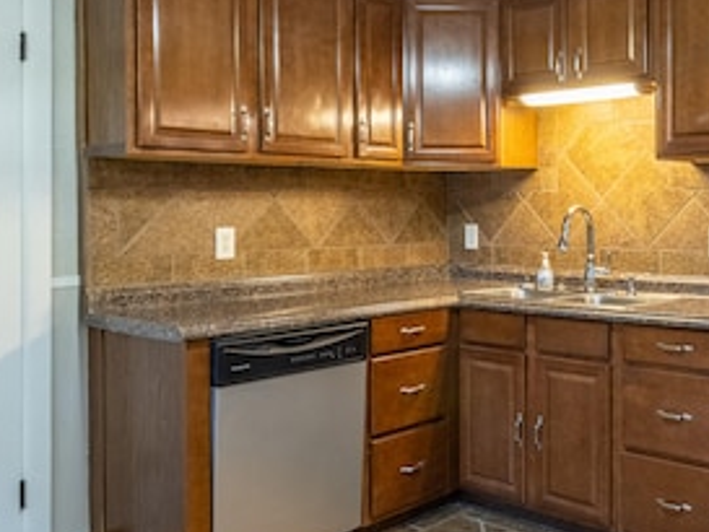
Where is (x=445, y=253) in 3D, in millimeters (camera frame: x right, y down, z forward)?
(458, -63, 4159)

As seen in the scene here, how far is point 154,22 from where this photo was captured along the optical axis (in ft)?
9.28

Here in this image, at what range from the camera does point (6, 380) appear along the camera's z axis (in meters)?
2.88

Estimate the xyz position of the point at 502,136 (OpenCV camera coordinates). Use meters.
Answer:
(0.63, -0.55, 3.56)

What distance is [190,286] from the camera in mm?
3250

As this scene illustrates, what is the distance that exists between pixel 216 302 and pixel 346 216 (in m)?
0.77

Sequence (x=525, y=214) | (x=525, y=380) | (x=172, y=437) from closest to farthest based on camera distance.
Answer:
1. (x=172, y=437)
2. (x=525, y=380)
3. (x=525, y=214)

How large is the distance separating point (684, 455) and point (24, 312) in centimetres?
216

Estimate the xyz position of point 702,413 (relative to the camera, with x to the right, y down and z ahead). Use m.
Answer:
(1.10, 0.47, 2.54)

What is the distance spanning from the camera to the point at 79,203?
3013mm

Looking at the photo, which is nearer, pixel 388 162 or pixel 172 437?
pixel 172 437

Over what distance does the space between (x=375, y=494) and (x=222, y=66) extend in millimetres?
1582

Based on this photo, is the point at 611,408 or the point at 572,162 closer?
the point at 611,408

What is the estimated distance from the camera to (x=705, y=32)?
9.20ft

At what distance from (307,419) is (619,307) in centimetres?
112

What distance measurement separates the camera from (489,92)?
3532mm

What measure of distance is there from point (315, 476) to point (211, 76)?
1376 mm

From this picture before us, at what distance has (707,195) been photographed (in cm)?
313

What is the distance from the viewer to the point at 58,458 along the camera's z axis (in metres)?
3.01

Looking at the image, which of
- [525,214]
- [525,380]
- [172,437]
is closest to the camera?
[172,437]

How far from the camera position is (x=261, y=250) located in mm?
3483

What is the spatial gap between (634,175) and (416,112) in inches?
37.3

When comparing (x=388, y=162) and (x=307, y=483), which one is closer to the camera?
(x=307, y=483)
